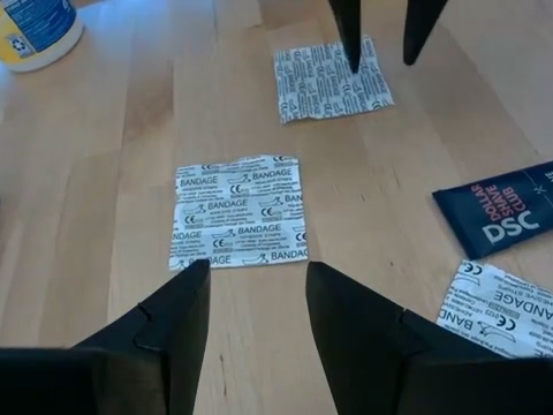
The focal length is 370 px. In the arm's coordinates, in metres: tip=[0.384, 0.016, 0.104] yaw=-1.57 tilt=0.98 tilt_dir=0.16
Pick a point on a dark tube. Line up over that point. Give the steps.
Dark tube: at (510, 206)
Where the gripper would land: (293, 364)
Offset right in the picture ≈ 0.127 m
Offset up in the picture ≈ 0.070 m
Picture right, in the arm's axes = (cos(yaw), sin(yaw)) = (cos(-1.57), sin(-1.57)) = (0.001, -1.000)
Picture up, in the arm's axes = (-sin(yaw), cos(yaw)) = (1.000, 0.001)
Move = offset right × picture right + offset up × picture up = 0.127 × (0.001, -1.000) + 0.070 × (1.000, 0.001) = (0.070, -0.127) m
Goal = tip + move = (0.384, 0.016) + (0.070, -0.127) = (0.454, -0.111) m
Distance to move = √(0.070² + (-0.127)²) = 0.145 m
Lined up before moving (within 0.02 m)? 0.145 ≥ 0.02, so no
